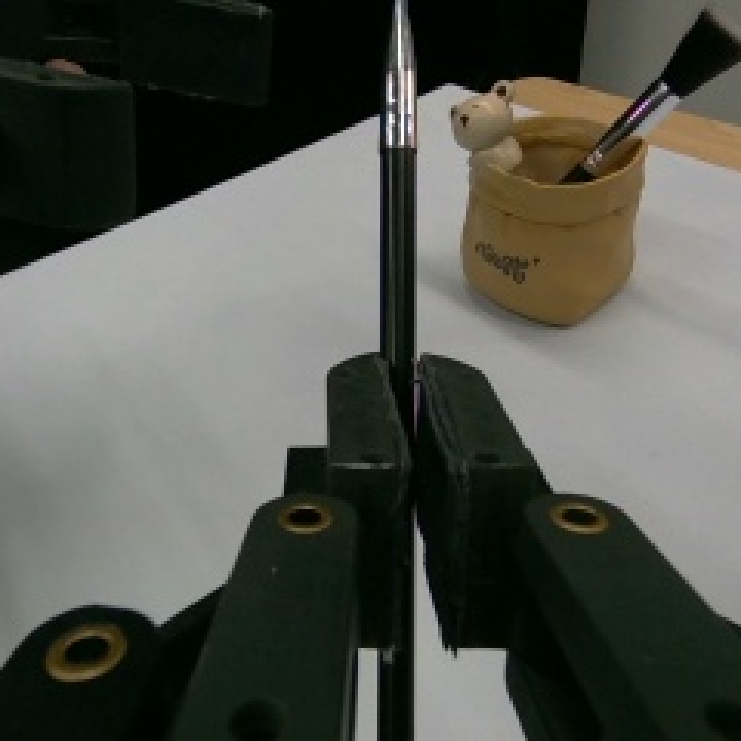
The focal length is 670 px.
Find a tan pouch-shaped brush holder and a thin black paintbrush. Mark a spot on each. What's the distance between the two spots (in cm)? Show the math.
Tan pouch-shaped brush holder: at (544, 233), depth: about 29.6 cm
Thin black paintbrush: at (717, 44), depth: about 26.0 cm
Gap across the image: about 8.8 cm
Depth gap = 29.6 - 26.0 = 3.6 cm
Straight-line distance = sqrt(gap across the image^2 + depth gap^2) = sqrt(8.8^2 + 3.6^2) = 9.5 cm
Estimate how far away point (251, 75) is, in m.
0.178
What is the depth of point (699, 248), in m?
0.357
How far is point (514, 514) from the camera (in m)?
0.075
